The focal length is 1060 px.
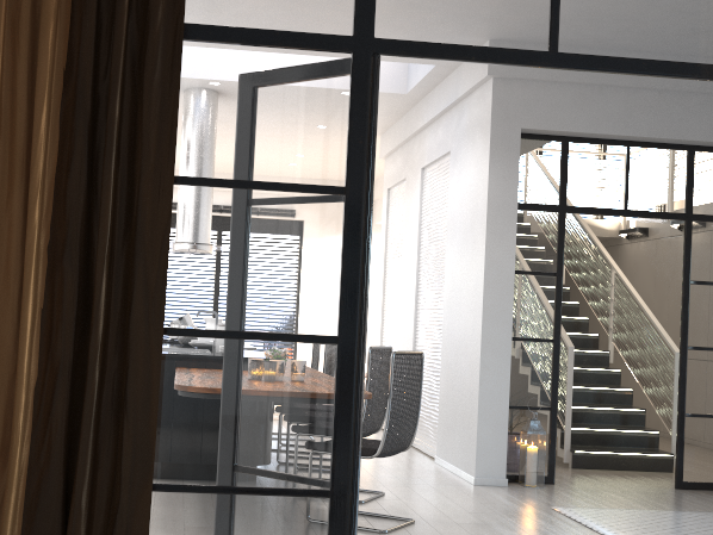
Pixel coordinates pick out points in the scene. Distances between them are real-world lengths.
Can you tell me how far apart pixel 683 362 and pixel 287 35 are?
578 centimetres

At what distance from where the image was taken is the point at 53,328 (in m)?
3.16

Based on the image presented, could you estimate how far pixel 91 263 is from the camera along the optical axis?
321 centimetres

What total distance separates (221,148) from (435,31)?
86 centimetres

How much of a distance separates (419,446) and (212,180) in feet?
22.1

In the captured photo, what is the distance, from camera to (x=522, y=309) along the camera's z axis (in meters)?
8.27

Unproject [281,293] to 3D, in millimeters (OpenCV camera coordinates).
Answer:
(-255, 89, 3595)

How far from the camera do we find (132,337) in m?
3.12

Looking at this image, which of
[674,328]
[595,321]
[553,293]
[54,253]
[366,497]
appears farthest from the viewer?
[595,321]

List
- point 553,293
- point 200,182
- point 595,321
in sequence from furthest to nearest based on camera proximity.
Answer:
1. point 595,321
2. point 553,293
3. point 200,182

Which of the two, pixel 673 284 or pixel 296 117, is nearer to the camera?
pixel 296 117

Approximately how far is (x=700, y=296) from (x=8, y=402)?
6.56 m

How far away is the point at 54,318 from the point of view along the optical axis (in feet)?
10.4

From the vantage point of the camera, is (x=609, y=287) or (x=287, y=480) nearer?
(x=287, y=480)

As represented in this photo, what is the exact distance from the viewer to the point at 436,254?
967 centimetres

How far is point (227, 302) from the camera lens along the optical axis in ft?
11.7

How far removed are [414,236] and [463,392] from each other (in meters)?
2.48

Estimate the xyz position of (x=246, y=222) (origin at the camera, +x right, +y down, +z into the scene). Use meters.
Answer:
(-0.38, -0.15, 3.59)

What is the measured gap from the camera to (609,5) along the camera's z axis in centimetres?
383

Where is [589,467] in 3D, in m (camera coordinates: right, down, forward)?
(2.01, 1.74, 9.31)

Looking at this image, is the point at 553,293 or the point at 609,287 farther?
the point at 609,287

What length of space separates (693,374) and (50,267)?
6437 millimetres

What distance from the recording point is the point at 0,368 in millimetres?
3138
